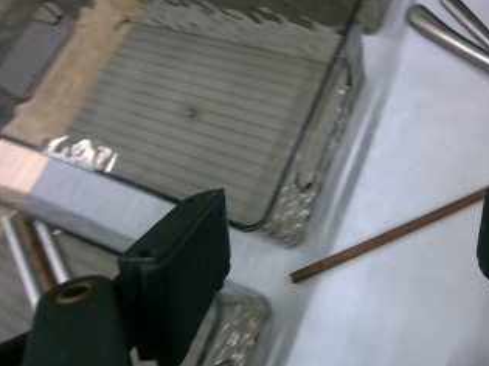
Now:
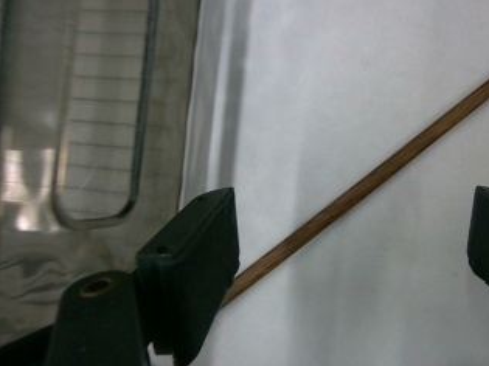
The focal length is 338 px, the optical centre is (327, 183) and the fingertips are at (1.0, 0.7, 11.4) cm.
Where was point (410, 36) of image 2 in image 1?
[475, 139]
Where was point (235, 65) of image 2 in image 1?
[369, 132]
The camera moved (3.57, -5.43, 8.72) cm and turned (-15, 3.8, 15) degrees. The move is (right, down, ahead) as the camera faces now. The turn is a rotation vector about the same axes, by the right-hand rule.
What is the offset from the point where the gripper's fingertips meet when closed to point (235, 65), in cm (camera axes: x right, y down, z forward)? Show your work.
In image 1: (369, 132)
Lens distortion: small
Corrected for the turn = (369, 132) rotated by (15, -3.8, -15) degrees = (321, 30)
Shift in x = 321 - 235 = 86 px
Pixels from centre = 321 - 327 = -6 px
Depth = (focal length * move right - pixels from centre * move ahead) / shift = (338 * 3.57 - (-6) * 8.72) / 86 = (1206.66 - (-52.32)) / 86 = 1258.98 / 86 = 14.6 cm
Right of the camera = (x - centre x) * depth / focal length = (235 - 327) * 14.6 / 338 = -4.0 cm
Down from the camera = (y - centre y) * depth / focal length = (65 - 183) * 14.6 / 338 = -5.1 cm
From the fingertips = (right, down, depth) - fingertips = (-4.0, -5.1, 14.6) - (1.0, 0.7, 11.4) = (-5.0, -5.8, 3.2) cm
Would closing now pinch that exact spot? no
